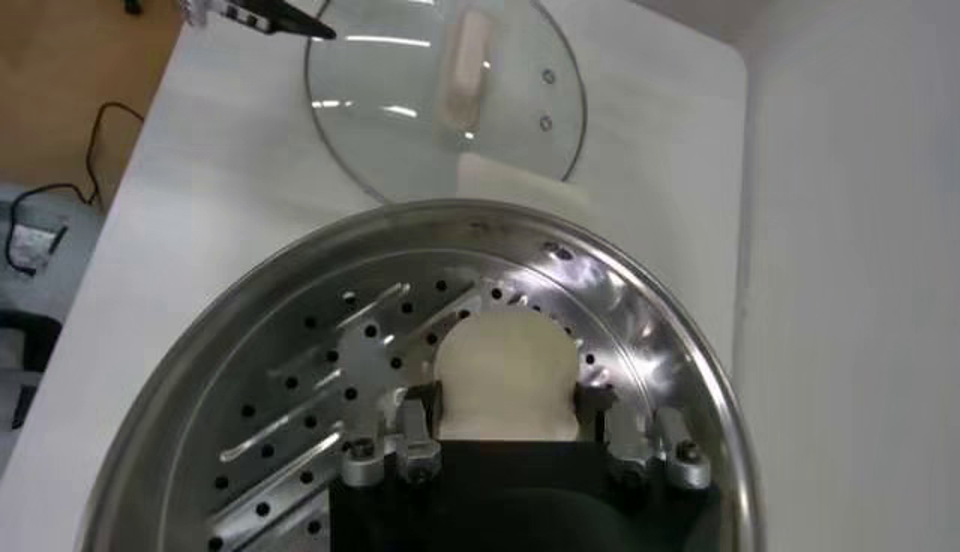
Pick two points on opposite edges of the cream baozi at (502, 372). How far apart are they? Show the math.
Real span ~ 6.6 cm
Edges: (435, 372), (578, 372)
Apparent span = 578 - 435 = 143 px
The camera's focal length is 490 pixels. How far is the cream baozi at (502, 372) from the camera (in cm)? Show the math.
Distance = focal length * real span / apparent span = 490 * 6.6 / 143 = 22.6 cm
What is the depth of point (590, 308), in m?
0.286
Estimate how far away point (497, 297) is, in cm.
30.2
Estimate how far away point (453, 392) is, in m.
0.222
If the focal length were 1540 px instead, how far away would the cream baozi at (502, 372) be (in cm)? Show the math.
Distance = focal length * real span / apparent span = 1540 * 6.6 / 143 = 71.1 cm
